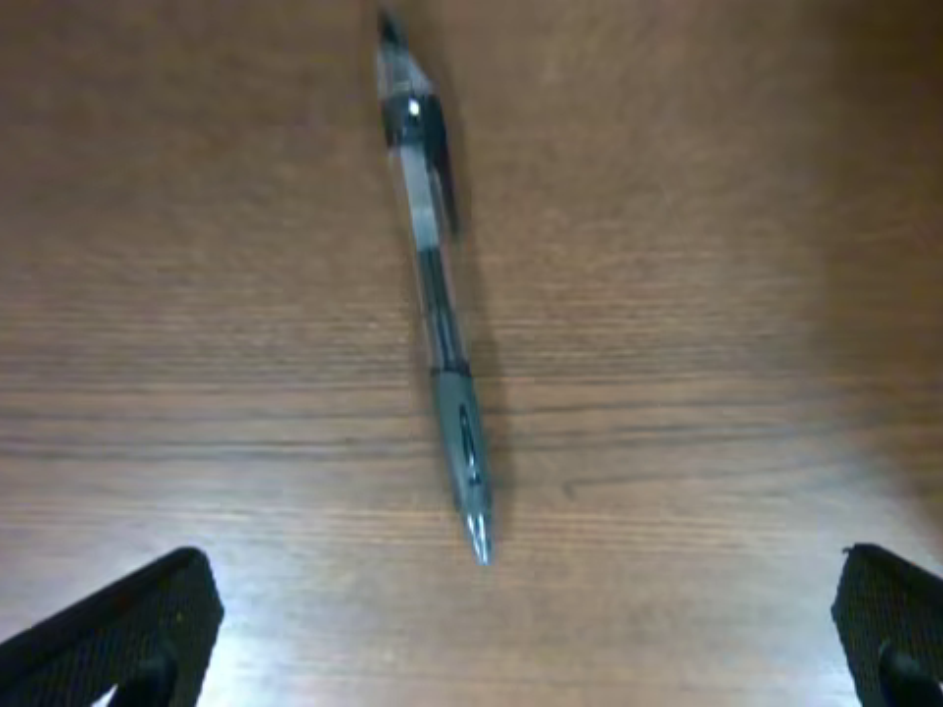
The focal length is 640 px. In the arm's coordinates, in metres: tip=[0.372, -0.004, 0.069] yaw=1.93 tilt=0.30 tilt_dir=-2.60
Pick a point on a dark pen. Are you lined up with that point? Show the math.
Dark pen: at (413, 124)
Going straight down, the gripper lands at: (549, 428)
Offset right in the picture ≈ -0.034 m
Offset up in the picture ≈ 0.079 m
Picture right, in the arm's axes = (cos(yaw), sin(yaw)) = (cos(1.93), sin(1.93)) = (-0.352, 0.936)
Picture up, in the arm's axes = (-sin(yaw), cos(yaw)) = (-0.936, -0.352)
Move = offset right × picture right + offset up × picture up = -0.034 × (-0.352, 0.936) + 0.079 × (-0.936, -0.352) = (-0.062, -0.060) m
Goal = tip + move = (0.372, -0.004) + (-0.062, -0.060) = (0.310, -0.064) m
Distance to move = √((-0.062)² + (-0.060)²) = 0.086 m
Lined up (within 0.02 m)? 0.086 ≥ 0.02, so no
